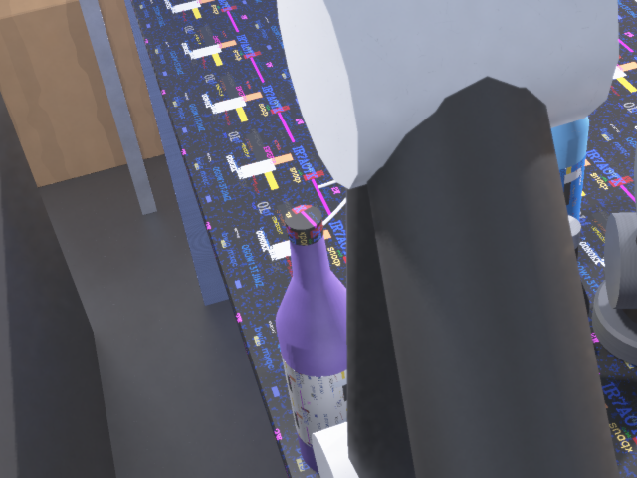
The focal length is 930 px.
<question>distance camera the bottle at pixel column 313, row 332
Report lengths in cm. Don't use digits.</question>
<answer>seventy-eight centimetres</answer>
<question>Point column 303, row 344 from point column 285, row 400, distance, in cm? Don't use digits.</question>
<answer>twenty-two centimetres</answer>
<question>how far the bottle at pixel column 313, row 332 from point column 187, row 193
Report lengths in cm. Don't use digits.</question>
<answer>one hundred forty-seven centimetres</answer>
